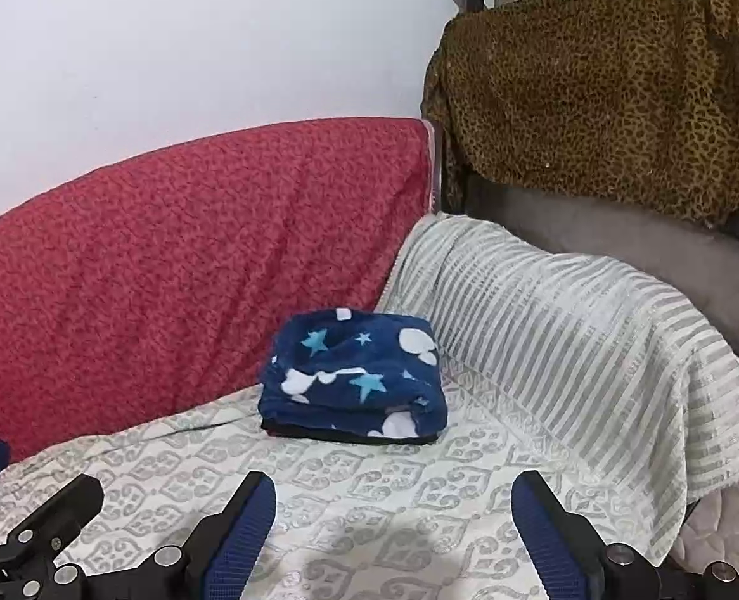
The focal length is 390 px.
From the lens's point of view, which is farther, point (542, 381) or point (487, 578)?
point (542, 381)

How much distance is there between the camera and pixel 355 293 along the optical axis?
798 mm

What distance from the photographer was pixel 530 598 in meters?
0.28

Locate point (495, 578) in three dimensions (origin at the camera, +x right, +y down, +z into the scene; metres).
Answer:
(0.130, 0.285, 0.314)

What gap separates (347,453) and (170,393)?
14.86 inches

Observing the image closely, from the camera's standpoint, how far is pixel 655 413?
360mm

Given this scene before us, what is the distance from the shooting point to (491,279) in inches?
25.11

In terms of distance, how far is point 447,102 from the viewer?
3.252ft

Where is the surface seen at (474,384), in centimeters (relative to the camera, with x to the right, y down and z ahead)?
(18.1, 14.4, 64.7)

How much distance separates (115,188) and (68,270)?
170 mm

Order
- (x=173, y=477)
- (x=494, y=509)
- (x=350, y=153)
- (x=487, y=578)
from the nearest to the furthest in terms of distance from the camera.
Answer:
(x=487, y=578) < (x=494, y=509) < (x=173, y=477) < (x=350, y=153)

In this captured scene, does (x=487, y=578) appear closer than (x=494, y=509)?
Yes

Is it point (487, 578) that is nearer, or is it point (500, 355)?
point (487, 578)

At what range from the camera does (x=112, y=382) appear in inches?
24.58

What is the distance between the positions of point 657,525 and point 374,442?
1.397 feet

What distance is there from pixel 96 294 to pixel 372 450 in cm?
56.8

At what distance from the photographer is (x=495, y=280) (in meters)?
0.63

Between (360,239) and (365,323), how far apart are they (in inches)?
7.73

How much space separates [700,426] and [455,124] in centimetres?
89.4

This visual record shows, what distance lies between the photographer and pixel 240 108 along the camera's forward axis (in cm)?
83.4

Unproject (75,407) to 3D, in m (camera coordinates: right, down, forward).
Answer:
(-0.592, 0.180, 0.598)

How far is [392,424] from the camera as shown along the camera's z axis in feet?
1.80

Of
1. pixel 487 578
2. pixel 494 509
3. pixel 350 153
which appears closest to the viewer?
pixel 487 578
